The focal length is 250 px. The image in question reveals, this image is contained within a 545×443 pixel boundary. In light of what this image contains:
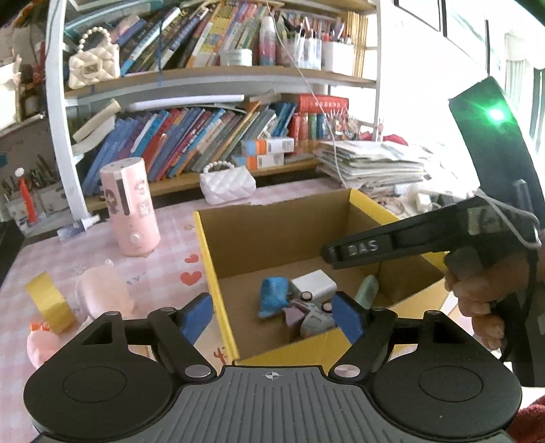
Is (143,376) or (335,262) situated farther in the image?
(335,262)

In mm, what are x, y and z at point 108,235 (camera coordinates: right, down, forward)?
(-359, -1, 470)

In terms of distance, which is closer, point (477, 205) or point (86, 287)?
point (477, 205)

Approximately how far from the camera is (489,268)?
0.357 feet

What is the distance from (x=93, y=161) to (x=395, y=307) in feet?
2.310

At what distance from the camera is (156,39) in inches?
16.91

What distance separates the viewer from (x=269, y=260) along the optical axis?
38.5 cm

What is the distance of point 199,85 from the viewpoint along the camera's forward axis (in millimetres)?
617

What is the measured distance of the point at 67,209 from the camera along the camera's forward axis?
0.574 m

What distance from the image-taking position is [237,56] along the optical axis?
49.9 cm

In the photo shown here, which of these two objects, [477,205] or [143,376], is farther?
[477,205]

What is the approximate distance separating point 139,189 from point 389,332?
0.407 m

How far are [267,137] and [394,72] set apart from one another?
36.54 inches

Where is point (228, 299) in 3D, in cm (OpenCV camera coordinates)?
(-6.2, 8.8, 33.8)

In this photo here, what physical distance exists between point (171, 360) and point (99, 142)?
667 mm

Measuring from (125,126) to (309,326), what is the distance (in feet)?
2.024

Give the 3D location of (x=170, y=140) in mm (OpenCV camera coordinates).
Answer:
(-272, -248, 595)

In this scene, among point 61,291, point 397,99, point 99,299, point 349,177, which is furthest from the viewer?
point 397,99

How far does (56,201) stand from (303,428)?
0.840 metres

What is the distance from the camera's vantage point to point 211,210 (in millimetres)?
310

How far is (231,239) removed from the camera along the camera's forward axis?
13.40 inches

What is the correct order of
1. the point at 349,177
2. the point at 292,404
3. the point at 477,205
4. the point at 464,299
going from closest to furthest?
the point at 292,404
the point at 477,205
the point at 464,299
the point at 349,177

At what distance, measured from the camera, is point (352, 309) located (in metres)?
0.103
